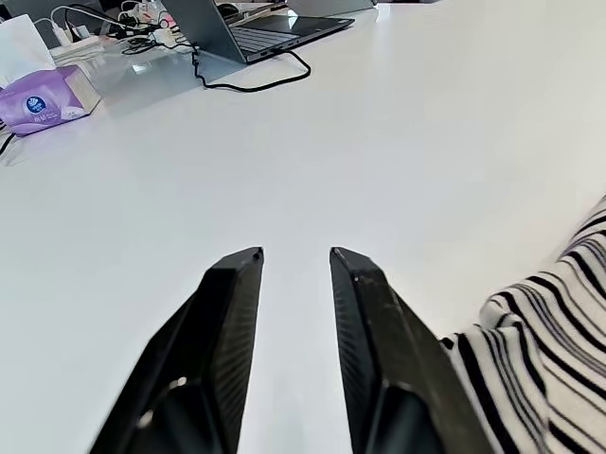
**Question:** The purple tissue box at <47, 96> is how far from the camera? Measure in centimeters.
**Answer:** Approximately 42.8 centimeters.

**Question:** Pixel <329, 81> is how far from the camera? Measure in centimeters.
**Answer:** Approximately 40.4 centimeters.

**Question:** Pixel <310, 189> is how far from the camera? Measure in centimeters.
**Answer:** Approximately 24.2 centimeters.

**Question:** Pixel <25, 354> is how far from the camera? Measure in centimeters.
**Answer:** Approximately 17.8 centimeters.

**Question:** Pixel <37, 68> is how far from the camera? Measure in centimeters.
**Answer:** Approximately 43.0 centimeters.

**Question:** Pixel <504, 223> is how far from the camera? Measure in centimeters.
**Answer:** Approximately 18.2 centimeters.

